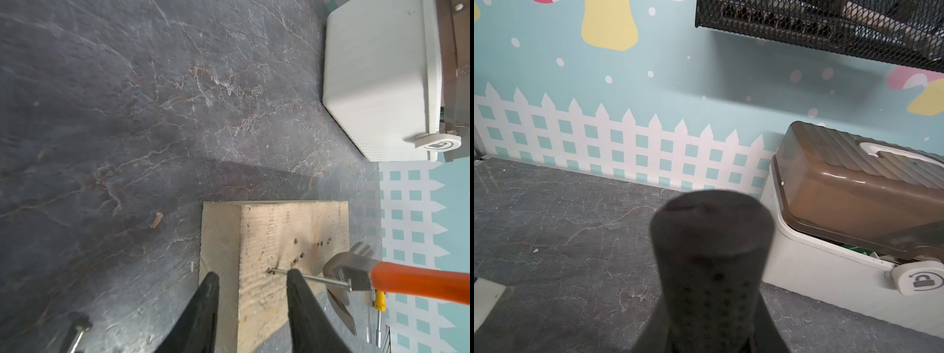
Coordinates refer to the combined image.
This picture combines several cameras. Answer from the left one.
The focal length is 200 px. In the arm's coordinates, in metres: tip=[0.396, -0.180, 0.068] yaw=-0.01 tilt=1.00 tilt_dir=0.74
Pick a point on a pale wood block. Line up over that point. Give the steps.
Pale wood block: pixel (288, 232)
Spot straight below the gripper: (191, 261)
Gap right in the picture: about 0.057 m
Gap up in the picture: about 0.015 m
Picture right, in the arm's axes = (cos(yaw), sin(yaw)) = (cos(-0.01), sin(-0.01)) = (1.000, -0.010)
Picture up, in the arm's axes = (-sin(yaw), cos(yaw)) = (0.010, 1.000)
Move = gap right * picture right + gap up * picture up = 0.057 * (1.000, -0.010) + 0.015 * (0.010, 1.000) = (0.057, 0.014) m
Target = tip + move = (0.396, -0.180) + (0.057, 0.014) = (0.453, -0.166) m
Distance to move = sqrt(0.057^2 + 0.014^2) = 0.059 m
Lined up before moving (within 0.02 m)? 0.059 >= 0.02, so no
